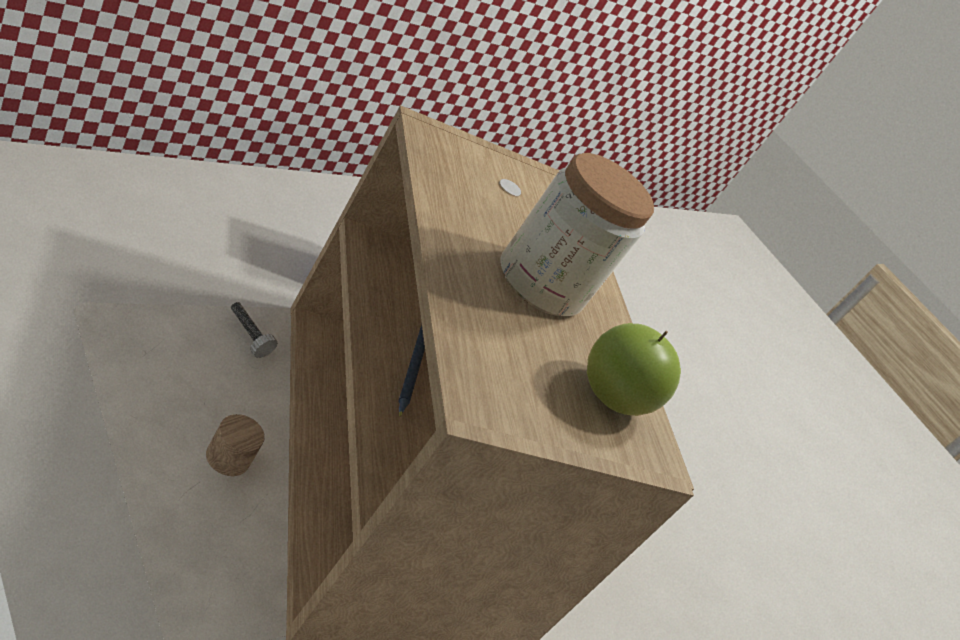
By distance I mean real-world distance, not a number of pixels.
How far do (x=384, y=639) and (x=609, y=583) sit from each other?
322mm

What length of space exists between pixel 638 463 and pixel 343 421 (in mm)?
378

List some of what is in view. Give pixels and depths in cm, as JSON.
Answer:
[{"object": "jar", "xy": [576, 235], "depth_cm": 72.6}, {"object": "pen", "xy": [412, 373], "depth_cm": 84.2}]

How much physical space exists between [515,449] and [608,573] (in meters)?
0.194

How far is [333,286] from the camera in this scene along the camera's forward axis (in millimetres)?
1043

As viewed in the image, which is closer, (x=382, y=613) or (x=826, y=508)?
(x=382, y=613)

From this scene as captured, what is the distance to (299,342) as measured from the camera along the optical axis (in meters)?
1.019

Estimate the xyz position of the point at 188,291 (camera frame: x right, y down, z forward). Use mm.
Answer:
(-318, -31, 1009)

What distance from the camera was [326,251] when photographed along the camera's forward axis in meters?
1.008

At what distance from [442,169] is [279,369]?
0.968 feet

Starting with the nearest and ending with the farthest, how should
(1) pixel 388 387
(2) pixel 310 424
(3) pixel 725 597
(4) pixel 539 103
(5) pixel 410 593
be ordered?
(5) pixel 410 593 → (1) pixel 388 387 → (2) pixel 310 424 → (3) pixel 725 597 → (4) pixel 539 103

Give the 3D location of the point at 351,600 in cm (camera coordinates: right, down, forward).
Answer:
(-10.2, 22.4, 73.7)

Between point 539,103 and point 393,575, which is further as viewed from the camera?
point 539,103

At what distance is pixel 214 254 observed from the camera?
42.21 inches

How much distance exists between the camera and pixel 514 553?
72.3 centimetres

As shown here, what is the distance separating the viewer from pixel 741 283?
1.772 metres

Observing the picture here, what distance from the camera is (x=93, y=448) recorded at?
81.3 cm

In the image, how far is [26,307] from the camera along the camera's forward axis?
884mm
